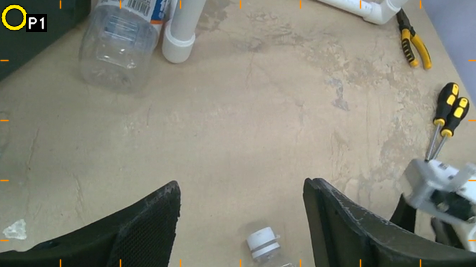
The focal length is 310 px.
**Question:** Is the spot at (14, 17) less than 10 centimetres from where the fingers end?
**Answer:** no

